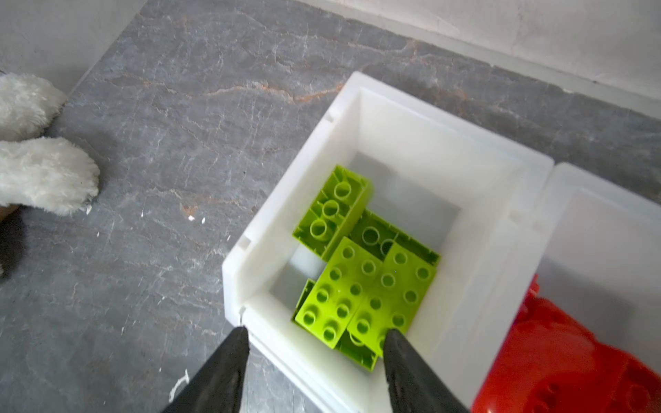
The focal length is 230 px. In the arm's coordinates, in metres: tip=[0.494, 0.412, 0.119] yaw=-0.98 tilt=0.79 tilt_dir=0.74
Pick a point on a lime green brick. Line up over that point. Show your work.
Lime green brick: pixel (389, 307)
Where the gripper would land: (327, 318)
Error right in the picture ≈ 0.039 m
Error up in the picture ≈ 0.006 m
Picture right, in the arm's axes = (cos(yaw), sin(yaw)) = (cos(-0.98), sin(-0.98)) = (0.557, -0.830)
Picture up, in the arm's axes = (-sin(yaw), cos(yaw)) = (0.830, 0.557)
Move = error right × picture right + error up × picture up = 0.039 × (0.557, -0.830) + 0.006 × (0.830, 0.557) = (0.027, -0.029) m
Target = tip + move = (0.494, 0.412) + (0.027, -0.029) = (0.521, 0.383) m
Length of the move = √(0.027² + (-0.029)²) = 0.040 m
Lined up to begin with (within 0.02 m)? 0.040 ≥ 0.02, so no
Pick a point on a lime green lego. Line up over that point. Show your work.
Lime green lego: pixel (336, 210)
Where the gripper would land: (327, 318)
Error right in the picture ≈ 0.007 m
Error up in the picture ≈ 0.070 m
Picture right, in the arm's axes = (cos(yaw), sin(yaw)) = (cos(-0.98), sin(-0.98)) = (0.557, -0.830)
Picture up, in the arm's axes = (-sin(yaw), cos(yaw)) = (0.830, 0.557)
Move = error right × picture right + error up × picture up = 0.007 × (0.557, -0.830) + 0.070 × (0.830, 0.557) = (0.062, 0.033) m
Target = tip + move = (0.494, 0.412) + (0.062, 0.033) = (0.556, 0.445) m
Length of the move = √(0.062² + 0.033²) = 0.070 m
Lined up to begin with (within 0.02 m)? 0.070 ≥ 0.02, so no
